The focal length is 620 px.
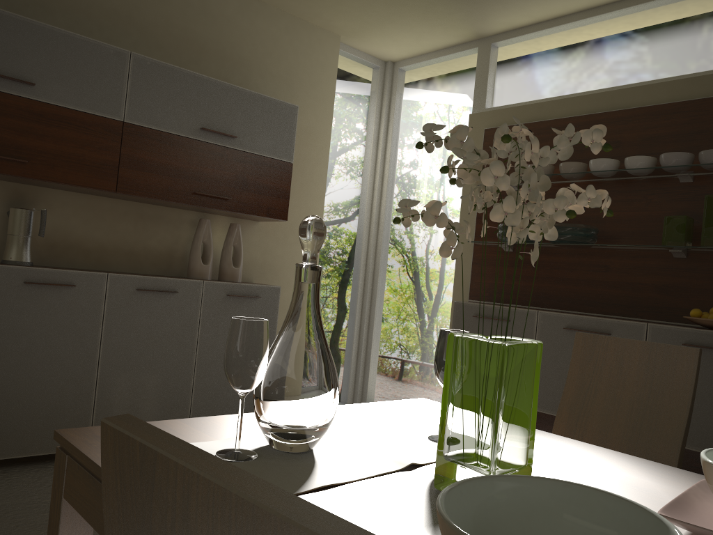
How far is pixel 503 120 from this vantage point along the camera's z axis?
4294mm

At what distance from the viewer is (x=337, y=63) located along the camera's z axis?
4.82 meters

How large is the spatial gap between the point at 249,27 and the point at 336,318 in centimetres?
231

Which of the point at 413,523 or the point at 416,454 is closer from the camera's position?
the point at 413,523

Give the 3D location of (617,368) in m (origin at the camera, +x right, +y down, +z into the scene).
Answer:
(0.75, 0.29, 1.78)

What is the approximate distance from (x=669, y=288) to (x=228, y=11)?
10.7 ft

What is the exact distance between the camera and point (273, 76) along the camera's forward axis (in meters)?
4.43

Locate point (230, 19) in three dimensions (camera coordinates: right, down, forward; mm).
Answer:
(-851, -1677, 4183)

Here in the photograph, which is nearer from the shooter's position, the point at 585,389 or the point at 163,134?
the point at 585,389

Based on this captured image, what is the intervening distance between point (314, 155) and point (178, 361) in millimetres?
1899

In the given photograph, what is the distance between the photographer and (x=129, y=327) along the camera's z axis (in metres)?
3.47

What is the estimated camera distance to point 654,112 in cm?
349

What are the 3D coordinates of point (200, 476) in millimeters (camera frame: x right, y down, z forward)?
(-72, 96, 285)

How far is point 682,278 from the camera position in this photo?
10.8 ft

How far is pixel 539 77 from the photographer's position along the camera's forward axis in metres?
4.24

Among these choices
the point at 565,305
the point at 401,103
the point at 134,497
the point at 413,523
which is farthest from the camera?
the point at 401,103

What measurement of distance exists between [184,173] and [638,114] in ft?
8.72

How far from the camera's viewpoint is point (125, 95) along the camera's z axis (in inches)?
134

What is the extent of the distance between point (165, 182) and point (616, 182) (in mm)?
2628

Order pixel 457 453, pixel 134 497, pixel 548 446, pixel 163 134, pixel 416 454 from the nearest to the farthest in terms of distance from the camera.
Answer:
pixel 134 497 → pixel 457 453 → pixel 416 454 → pixel 548 446 → pixel 163 134

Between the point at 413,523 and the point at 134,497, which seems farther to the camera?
the point at 413,523

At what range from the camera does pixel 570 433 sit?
179 centimetres

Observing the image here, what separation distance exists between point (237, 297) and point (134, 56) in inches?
59.9
